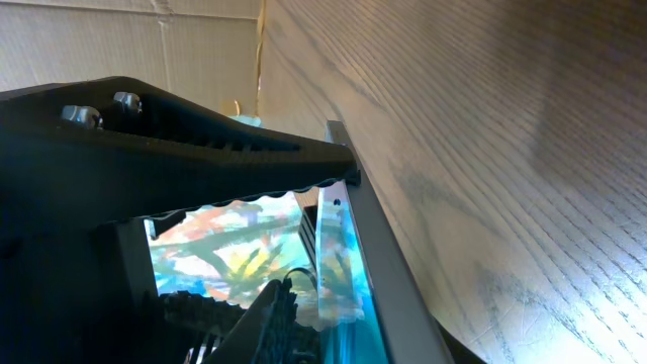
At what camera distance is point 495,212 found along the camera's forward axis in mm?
205

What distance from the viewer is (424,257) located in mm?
275

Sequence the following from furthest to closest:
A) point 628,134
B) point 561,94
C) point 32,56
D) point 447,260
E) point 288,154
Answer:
point 32,56 > point 447,260 > point 561,94 > point 628,134 > point 288,154

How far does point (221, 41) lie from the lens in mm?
635

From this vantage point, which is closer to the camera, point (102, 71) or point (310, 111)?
point (310, 111)

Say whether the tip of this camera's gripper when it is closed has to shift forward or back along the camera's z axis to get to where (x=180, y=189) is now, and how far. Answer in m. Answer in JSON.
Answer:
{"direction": "back", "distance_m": 0.026}

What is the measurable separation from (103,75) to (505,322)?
2.316 feet

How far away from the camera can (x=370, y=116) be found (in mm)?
325

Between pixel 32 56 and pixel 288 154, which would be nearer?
pixel 288 154

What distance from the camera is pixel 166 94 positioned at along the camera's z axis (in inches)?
3.79

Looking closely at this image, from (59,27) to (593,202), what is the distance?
2.355 ft

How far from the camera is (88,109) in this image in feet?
0.239

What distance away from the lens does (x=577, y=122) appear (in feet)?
0.513

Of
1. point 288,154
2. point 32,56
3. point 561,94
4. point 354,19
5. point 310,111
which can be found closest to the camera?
point 288,154

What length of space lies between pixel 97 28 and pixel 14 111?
0.630m

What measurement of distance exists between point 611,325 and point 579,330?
0.63 inches

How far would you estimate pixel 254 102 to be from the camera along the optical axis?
744 mm

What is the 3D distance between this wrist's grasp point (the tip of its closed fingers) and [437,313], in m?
0.211

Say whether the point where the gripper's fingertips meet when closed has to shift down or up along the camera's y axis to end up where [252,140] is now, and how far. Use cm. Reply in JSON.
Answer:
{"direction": "up", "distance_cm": 4.6}

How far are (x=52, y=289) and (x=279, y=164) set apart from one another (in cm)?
6.2

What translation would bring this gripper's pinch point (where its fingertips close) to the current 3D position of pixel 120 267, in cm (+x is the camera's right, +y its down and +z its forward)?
(-6.6, -0.6, 1.2)

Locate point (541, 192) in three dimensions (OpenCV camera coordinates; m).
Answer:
(0.120, 0.007, 0.177)

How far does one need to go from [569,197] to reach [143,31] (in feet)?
2.168

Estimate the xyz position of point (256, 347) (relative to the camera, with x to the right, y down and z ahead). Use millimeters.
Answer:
(-12, 31, 61)

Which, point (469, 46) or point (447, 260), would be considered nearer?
point (469, 46)

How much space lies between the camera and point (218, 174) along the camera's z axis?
0.072m

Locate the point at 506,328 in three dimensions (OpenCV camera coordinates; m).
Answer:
(0.119, 0.094, 0.207)
